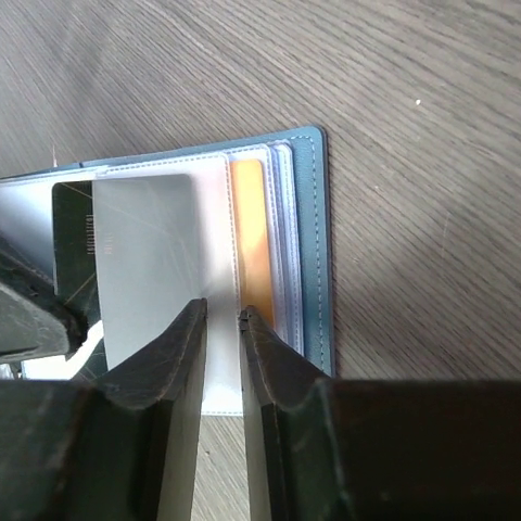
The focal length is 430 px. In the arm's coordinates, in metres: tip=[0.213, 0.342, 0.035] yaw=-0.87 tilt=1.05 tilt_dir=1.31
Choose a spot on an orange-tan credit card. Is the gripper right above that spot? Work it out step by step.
Orange-tan credit card: pixel (245, 173)
Spot straight below the gripper: (231, 309)
Offset right in the image ~ 0.007 m
Offset up in the image ~ 0.047 m
Image right, in the arm's axes = (cos(yaw), sin(yaw)) = (cos(-0.87), sin(-0.87)) = (0.645, -0.764)
Image up, in the arm's axes = (-sin(yaw), cos(yaw)) = (0.764, 0.645)
Move = offset right * image right + offset up * image up = 0.007 * (0.645, -0.764) + 0.047 * (0.764, 0.645) = (0.040, 0.025) m
New position = tip + move = (0.213, 0.342) + (0.040, 0.025) = (0.253, 0.367) m
Length of the move = sqrt(0.040**2 + 0.025**2) = 0.047 m
Lined up (within 0.02 m)? 0.047 >= 0.02, so no
